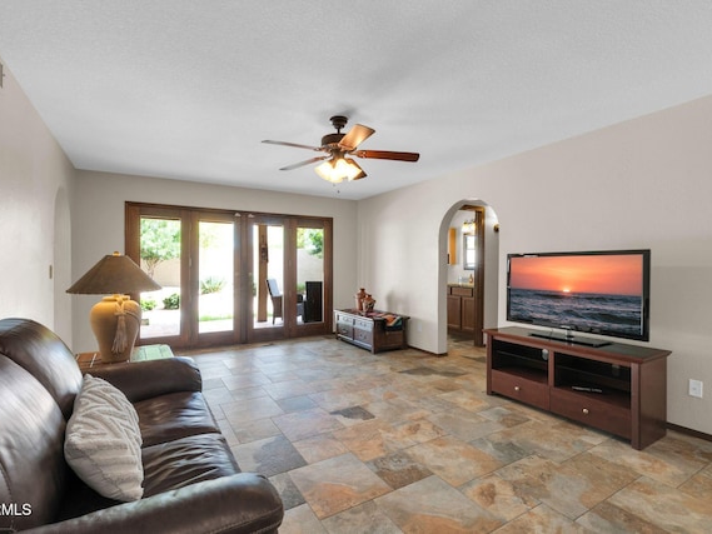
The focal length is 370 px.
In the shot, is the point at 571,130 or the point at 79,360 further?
the point at 571,130

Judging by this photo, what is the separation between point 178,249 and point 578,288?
4.89 metres

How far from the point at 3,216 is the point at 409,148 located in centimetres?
325

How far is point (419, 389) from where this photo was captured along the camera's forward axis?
3.76m

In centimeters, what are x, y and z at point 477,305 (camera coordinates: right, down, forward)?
(189, 61, 589)

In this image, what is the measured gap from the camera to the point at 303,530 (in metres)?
1.75

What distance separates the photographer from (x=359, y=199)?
6691 mm

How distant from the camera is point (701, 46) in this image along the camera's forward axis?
2128mm

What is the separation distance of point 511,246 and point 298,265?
343 cm

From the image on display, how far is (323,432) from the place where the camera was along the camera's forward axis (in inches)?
109

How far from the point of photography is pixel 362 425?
289cm

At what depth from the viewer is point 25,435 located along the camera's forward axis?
104 cm

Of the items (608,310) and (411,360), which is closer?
(608,310)

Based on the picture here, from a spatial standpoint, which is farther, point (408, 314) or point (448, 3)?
point (408, 314)

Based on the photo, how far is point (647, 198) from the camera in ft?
10.0

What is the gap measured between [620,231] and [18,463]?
3.93 meters

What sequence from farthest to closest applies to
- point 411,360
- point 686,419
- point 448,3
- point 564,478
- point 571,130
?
1. point 411,360
2. point 571,130
3. point 686,419
4. point 564,478
5. point 448,3

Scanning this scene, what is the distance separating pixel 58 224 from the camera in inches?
154

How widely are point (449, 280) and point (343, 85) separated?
5.43 meters

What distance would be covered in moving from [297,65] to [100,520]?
230 centimetres

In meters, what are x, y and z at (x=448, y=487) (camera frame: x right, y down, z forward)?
(0.52, 1.24, 2.11)

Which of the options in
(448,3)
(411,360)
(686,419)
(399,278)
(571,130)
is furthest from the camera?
(399,278)

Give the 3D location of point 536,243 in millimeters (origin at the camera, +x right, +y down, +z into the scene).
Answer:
(1813, -241, 3833)
